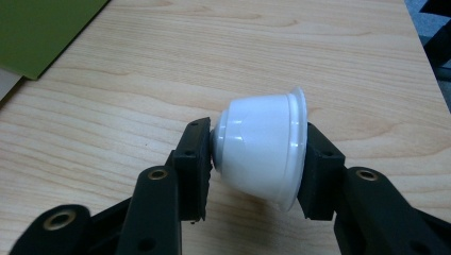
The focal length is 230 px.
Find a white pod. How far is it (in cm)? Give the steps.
Position in the image: (259, 135)
Edge pixels: (259, 97), (259, 197)
Apparent span = 197 - 97 = 100 px
True span: about 3.9 cm
Distance from the camera = focal length * true span / apparent span = 230 * 3.9 / 100 = 9.0 cm
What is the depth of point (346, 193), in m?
0.068
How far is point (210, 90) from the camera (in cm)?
15.9
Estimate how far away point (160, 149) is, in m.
0.134
